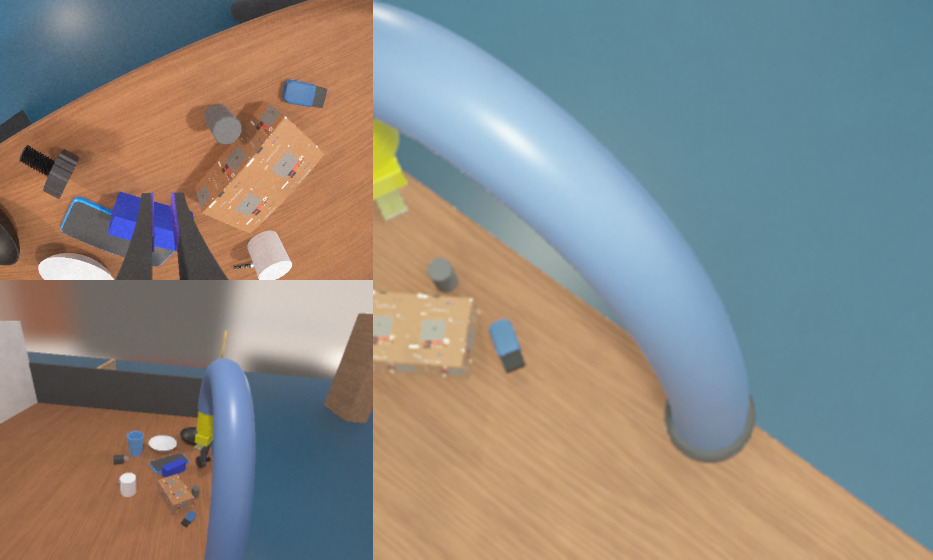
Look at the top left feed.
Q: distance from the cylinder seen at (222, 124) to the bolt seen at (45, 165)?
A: approximately 16.9 cm
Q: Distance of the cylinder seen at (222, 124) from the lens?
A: approximately 19.5 cm
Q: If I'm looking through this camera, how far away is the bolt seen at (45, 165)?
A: approximately 20.0 cm
